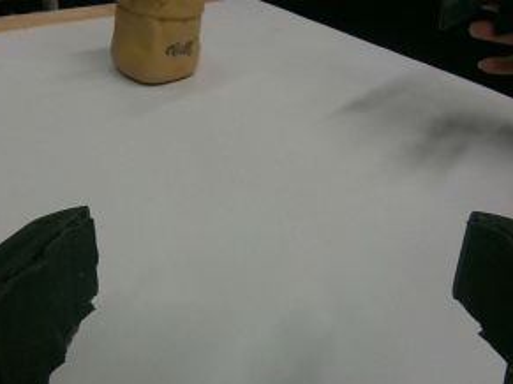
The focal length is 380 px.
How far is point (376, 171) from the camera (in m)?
0.31
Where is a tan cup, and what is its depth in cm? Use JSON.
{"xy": [156, 48], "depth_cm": 32.9}
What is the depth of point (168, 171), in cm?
26.1
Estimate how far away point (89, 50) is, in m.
0.39
